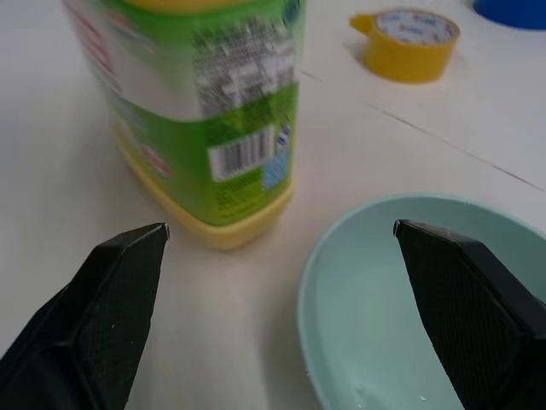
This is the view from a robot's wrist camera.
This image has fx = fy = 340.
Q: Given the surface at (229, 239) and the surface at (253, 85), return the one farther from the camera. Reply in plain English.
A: The surface at (229, 239) is deeper.
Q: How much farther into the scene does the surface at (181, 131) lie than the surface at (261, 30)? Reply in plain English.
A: The surface at (181, 131) is farther by 2.0cm.
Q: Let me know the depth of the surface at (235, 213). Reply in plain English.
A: Roughly 16.2cm.
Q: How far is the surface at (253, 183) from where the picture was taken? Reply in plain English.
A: About 15.2cm from the camera.
